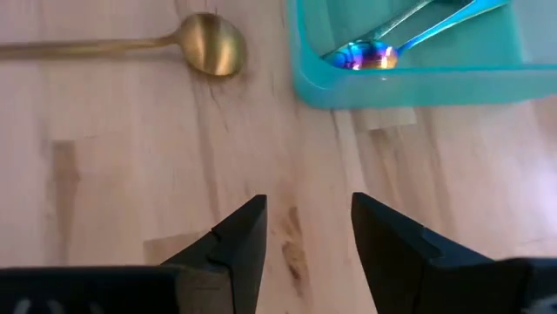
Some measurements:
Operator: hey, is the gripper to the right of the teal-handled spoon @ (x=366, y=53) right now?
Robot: no
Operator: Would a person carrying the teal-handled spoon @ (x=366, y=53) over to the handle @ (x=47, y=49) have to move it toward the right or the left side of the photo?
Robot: left
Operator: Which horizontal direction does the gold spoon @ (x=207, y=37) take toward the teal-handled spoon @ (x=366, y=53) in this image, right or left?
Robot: right
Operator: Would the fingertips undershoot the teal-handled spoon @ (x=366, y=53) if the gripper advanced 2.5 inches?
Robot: yes
